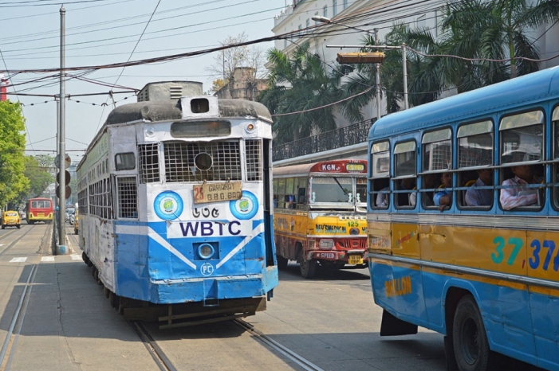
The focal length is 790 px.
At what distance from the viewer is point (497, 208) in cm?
701

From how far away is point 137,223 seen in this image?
10.8 metres

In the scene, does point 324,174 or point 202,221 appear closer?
point 202,221

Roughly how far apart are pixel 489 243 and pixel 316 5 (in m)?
45.3

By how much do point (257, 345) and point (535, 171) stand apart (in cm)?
481

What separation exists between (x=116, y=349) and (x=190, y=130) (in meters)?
3.11

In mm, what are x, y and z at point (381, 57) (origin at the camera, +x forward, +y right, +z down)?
(23180, 2975, -3732)

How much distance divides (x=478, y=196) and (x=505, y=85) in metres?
1.06

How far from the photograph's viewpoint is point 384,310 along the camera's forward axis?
33.1 ft

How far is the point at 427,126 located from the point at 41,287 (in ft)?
38.4

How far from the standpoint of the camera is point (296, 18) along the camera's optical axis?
5564 centimetres

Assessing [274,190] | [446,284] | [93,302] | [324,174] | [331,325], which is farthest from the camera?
[274,190]

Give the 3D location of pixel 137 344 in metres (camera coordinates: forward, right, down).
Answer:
(10.35, -1.86, 2.08)

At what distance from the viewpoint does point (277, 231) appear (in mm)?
21765

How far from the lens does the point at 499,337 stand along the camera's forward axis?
7.03 m

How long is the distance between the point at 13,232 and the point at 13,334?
51635 mm

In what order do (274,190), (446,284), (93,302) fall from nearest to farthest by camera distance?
1. (446,284)
2. (93,302)
3. (274,190)

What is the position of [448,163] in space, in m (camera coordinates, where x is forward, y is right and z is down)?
(8.07, 1.71, -0.22)

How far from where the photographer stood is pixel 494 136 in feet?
23.5

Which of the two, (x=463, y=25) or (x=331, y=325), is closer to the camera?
(x=331, y=325)

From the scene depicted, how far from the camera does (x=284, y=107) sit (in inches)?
1822

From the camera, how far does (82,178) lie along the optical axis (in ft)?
67.9

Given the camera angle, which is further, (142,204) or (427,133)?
(142,204)
